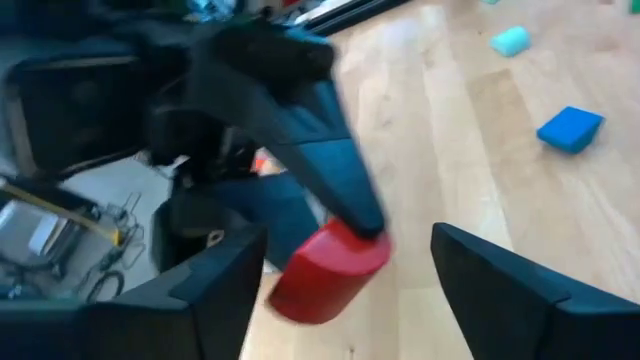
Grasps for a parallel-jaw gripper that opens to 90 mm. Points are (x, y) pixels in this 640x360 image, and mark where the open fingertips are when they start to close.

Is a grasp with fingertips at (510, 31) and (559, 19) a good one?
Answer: No

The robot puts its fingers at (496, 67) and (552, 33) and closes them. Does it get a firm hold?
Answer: No

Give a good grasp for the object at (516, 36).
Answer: [[473, 54], [552, 34]]

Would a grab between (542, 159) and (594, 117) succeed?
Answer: Yes

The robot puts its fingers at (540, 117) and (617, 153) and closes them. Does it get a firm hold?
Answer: Yes

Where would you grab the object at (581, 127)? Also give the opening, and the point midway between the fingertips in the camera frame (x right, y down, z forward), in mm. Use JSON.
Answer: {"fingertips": [[534, 159], [607, 118]], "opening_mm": 68, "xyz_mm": [216, -38, 280]}

